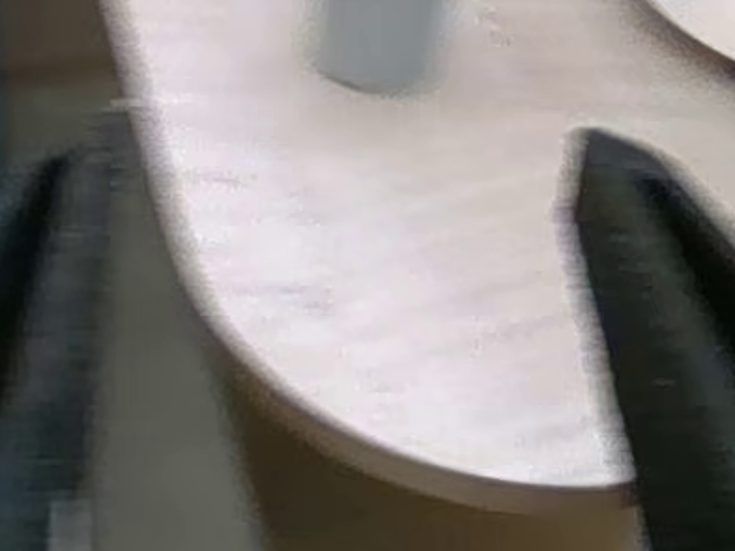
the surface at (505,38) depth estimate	65 centimeters.
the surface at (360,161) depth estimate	57 centimeters.
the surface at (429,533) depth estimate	131 centimeters.
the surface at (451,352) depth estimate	50 centimeters.
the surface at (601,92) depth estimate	63 centimeters.
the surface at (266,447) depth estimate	134 centimeters.
